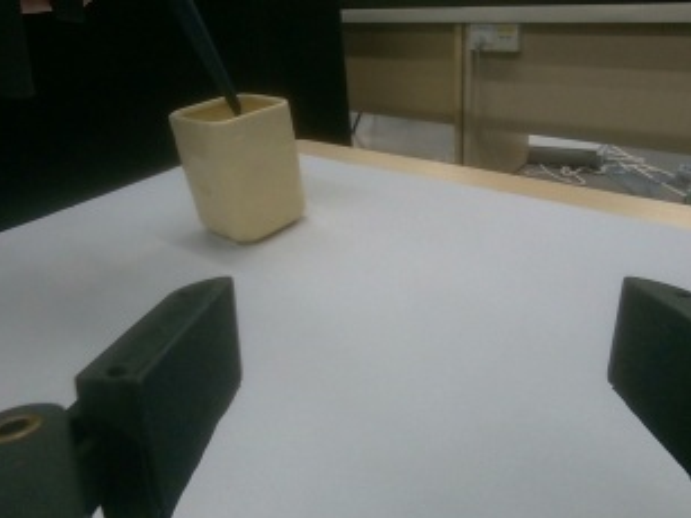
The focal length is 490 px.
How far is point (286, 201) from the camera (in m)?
0.429
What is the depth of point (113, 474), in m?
0.066
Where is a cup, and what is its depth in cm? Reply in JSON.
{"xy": [239, 165], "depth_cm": 38.7}
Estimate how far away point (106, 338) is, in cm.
32.5
